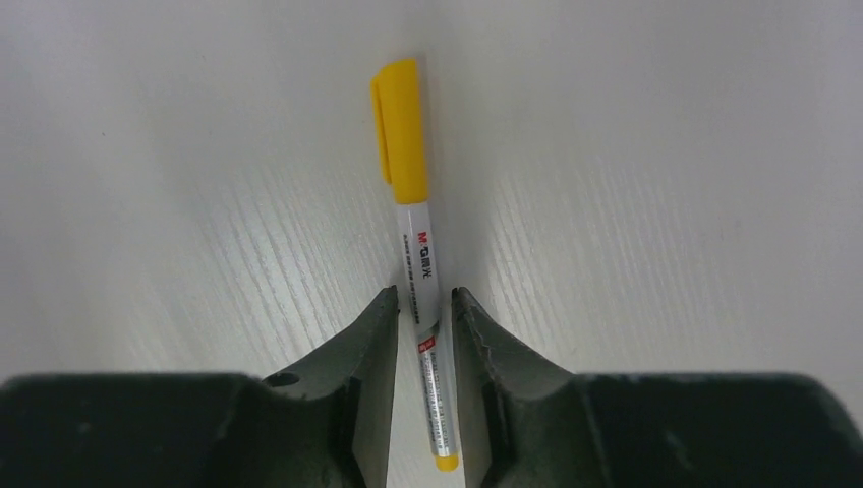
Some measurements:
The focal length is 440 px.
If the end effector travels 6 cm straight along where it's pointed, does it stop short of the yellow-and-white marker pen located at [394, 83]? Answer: No
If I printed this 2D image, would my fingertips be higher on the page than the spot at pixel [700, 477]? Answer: Yes
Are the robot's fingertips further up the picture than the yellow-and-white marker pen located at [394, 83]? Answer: No
